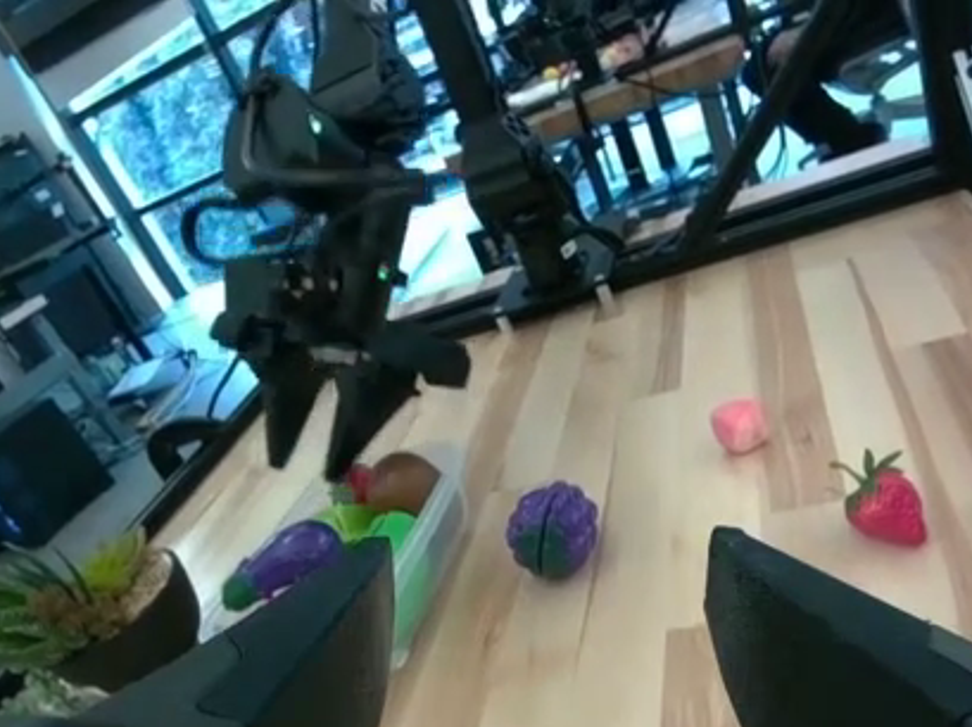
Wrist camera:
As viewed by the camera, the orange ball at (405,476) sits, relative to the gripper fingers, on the left.
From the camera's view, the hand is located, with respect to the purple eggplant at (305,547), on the right.
